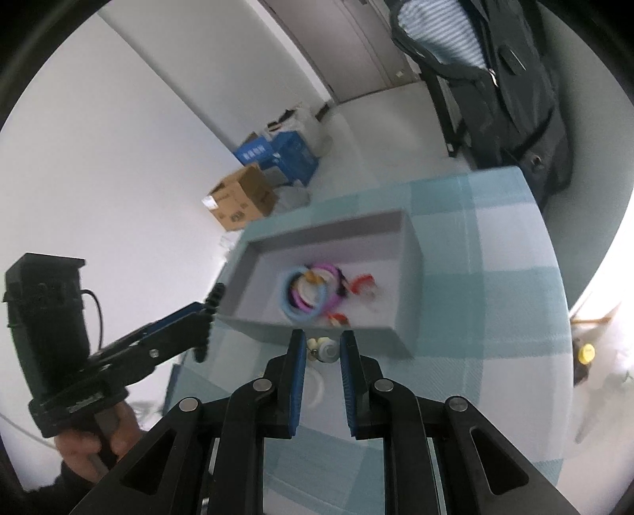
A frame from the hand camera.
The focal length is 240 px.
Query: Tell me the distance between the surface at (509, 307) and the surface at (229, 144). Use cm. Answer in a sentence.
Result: The distance is about 144.5 centimetres.
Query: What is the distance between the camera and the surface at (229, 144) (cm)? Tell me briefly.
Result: Maybe 116.8 centimetres.
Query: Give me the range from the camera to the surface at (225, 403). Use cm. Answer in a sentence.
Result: Its depth is about 7.2 centimetres.
